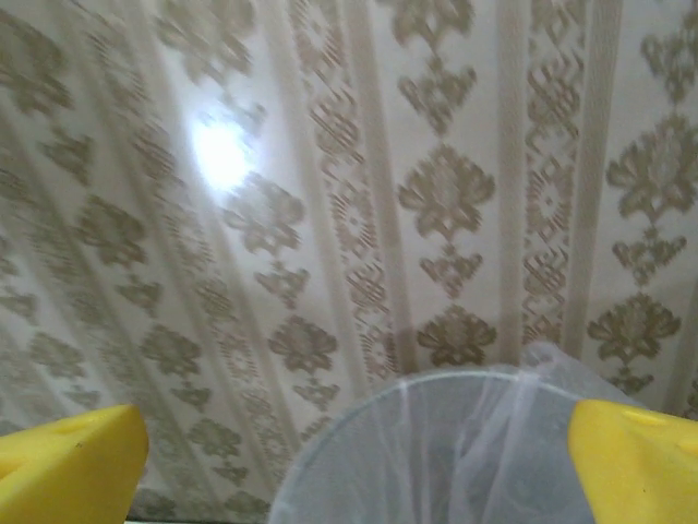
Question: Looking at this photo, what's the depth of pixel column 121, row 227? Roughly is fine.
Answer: 36 cm.

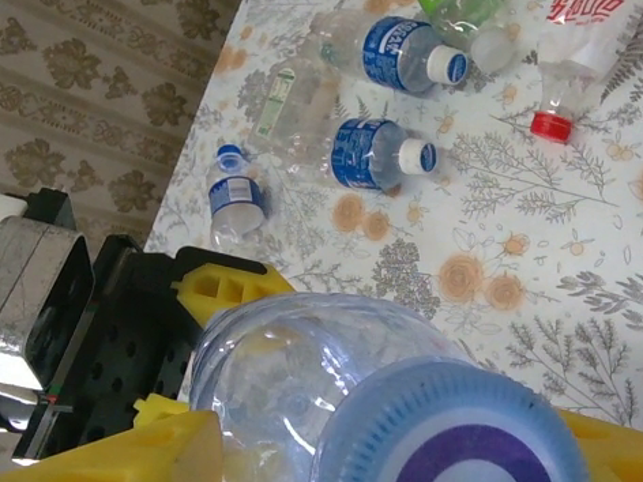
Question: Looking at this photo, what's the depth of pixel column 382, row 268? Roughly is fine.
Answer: 50 cm.

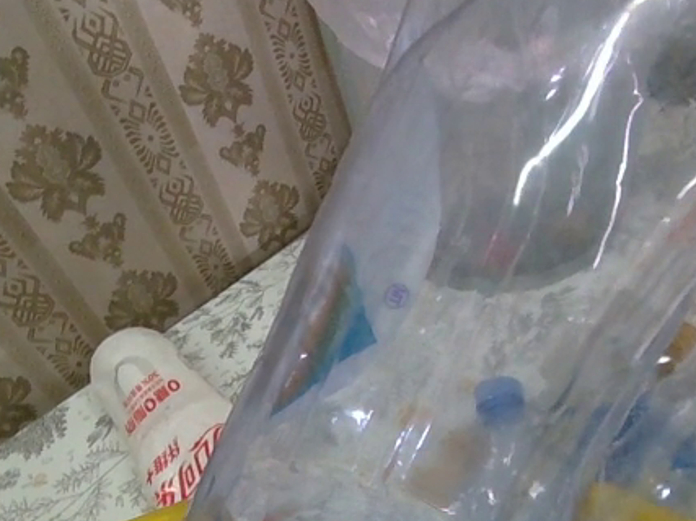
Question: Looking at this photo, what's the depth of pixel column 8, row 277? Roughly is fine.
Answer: 47 cm.

